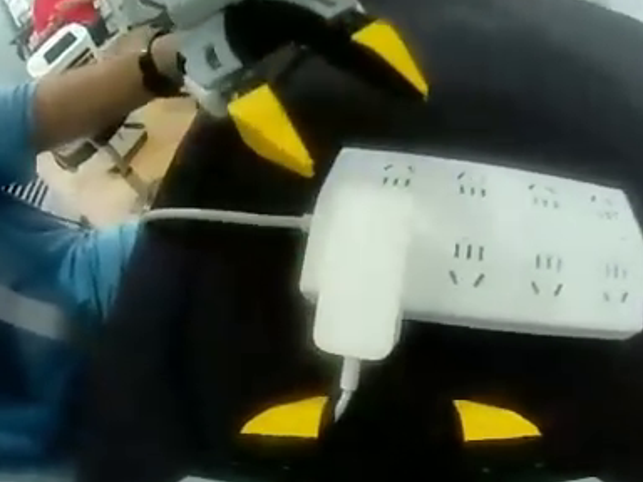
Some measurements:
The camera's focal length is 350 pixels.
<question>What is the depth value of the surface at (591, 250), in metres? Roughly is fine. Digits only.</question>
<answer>0.15</answer>
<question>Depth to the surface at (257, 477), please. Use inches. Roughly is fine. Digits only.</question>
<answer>3</answer>
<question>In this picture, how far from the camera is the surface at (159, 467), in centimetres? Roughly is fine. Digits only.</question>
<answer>18</answer>
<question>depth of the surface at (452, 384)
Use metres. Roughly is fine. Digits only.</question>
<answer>0.17</answer>
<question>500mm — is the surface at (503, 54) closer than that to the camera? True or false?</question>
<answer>true</answer>
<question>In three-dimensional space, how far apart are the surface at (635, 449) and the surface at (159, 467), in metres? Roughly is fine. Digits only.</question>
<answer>0.29</answer>
